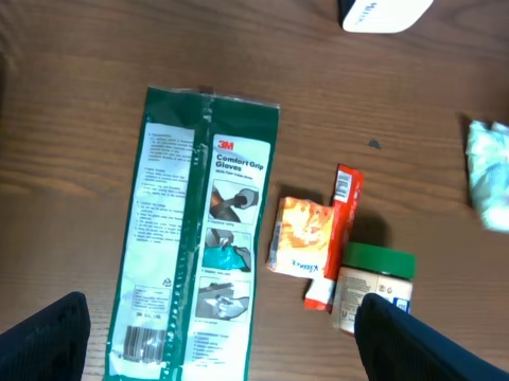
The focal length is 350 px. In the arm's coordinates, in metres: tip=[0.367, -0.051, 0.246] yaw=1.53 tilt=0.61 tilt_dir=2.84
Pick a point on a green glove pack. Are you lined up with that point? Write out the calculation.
Green glove pack: at (180, 328)
Spot straight below the gripper: (174, 259)
Offset right in the picture: about 0.007 m
Offset up in the picture: about -0.064 m
Picture right, in the arm's axes = (cos(yaw), sin(yaw)) = (cos(1.53), sin(1.53)) = (0.041, 0.999)
Picture up, in the arm's axes = (-sin(yaw), cos(yaw)) = (-0.999, 0.041)
Move = offset right * picture right + offset up * picture up = 0.007 * (0.041, 0.999) + (-0.064) * (-0.999, 0.041) = (0.064, 0.004) m
Target = tip + move = (0.367, -0.051) + (0.064, 0.004) = (0.431, -0.047) m
Distance to move = sqrt(0.064^2 + 0.004^2) = 0.064 m
Lined up (within 0.02 m)? 0.064 >= 0.02, so no
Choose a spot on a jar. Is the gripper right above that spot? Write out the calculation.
Jar: at (379, 268)
Spot straight below the gripper: (174, 259)
Offset right in the picture: about 0.180 m
Offset up in the picture: about -0.006 m
Picture right, in the arm's axes = (cos(yaw), sin(yaw)) = (cos(1.53), sin(1.53)) = (0.041, 0.999)
Picture up, in the arm's axes = (-sin(yaw), cos(yaw)) = (-0.999, 0.041)
Move = offset right * picture right + offset up * picture up = 0.180 * (0.041, 0.999) + (-0.006) * (-0.999, 0.041) = (0.013, 0.180) m
Target = tip + move = (0.367, -0.051) + (0.013, 0.180) = (0.380, 0.129) m
Distance to move = sqrt(0.013^2 + 0.180^2) = 0.180 m
Lined up (within 0.02 m)? 0.180 >= 0.02, so no
